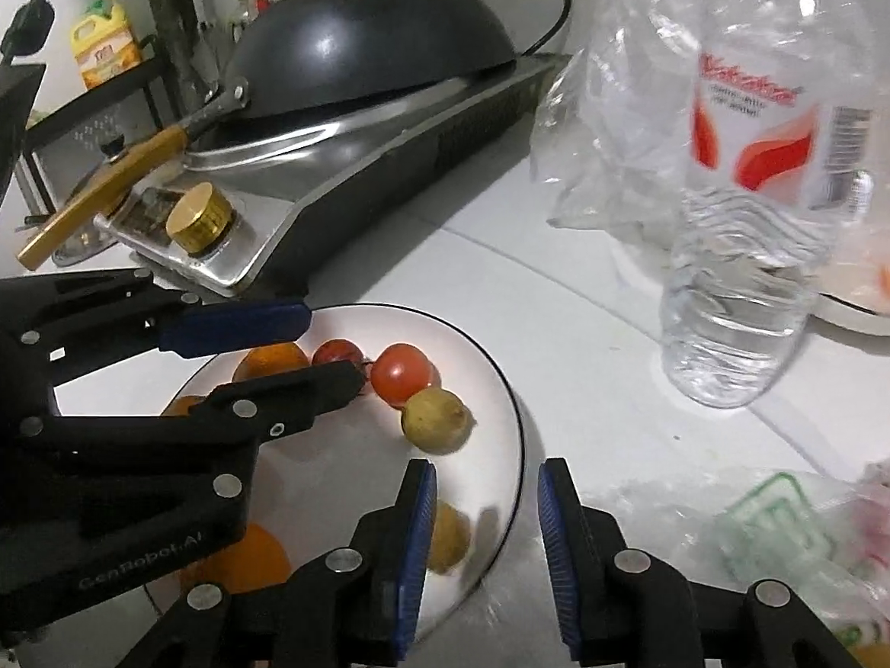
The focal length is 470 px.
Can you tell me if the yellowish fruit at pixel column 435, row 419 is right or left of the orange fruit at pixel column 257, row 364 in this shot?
Right
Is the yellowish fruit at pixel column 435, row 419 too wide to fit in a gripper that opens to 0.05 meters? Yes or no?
No
